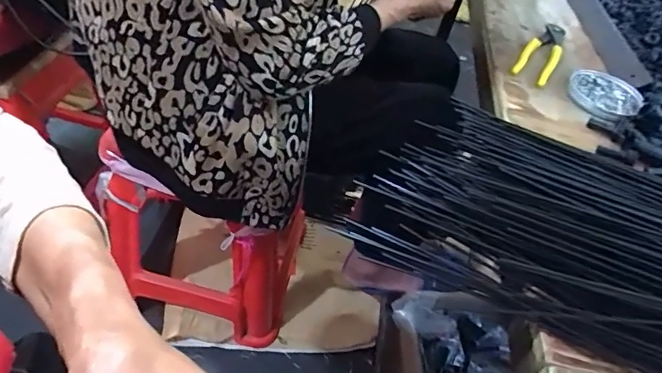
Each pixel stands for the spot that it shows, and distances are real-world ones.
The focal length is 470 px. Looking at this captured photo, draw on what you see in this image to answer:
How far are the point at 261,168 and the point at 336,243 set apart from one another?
589 millimetres

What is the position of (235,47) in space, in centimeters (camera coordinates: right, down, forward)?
(-10.9, -15.7, 53.7)

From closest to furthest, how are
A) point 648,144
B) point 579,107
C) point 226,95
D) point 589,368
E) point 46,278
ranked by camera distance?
point 46,278
point 589,368
point 648,144
point 579,107
point 226,95

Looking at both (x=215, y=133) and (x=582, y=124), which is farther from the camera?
(x=215, y=133)

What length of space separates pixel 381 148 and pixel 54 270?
53.6cm

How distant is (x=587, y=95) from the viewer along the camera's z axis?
59.0 cm

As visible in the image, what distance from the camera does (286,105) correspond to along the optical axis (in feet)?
2.161

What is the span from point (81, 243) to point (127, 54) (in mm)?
428

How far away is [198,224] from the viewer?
1196 millimetres

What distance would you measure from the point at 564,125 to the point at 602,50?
0.766 feet

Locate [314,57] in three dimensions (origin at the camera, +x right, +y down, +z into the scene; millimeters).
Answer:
(-20, -156, 570)

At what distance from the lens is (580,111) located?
558 mm

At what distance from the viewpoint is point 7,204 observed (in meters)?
0.283

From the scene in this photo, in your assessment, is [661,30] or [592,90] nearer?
[592,90]

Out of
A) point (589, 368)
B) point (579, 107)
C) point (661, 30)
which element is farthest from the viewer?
point (661, 30)

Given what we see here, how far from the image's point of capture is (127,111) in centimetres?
66.2

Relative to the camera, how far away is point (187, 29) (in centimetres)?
58.4

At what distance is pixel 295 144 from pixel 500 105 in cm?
27.9

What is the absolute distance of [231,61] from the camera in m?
0.554

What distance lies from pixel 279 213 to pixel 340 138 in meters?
0.151

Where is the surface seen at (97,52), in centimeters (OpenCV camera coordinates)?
(-30.9, -17.8, 62.8)

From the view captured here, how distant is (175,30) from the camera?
575mm

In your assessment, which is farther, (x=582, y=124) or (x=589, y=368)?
(x=582, y=124)
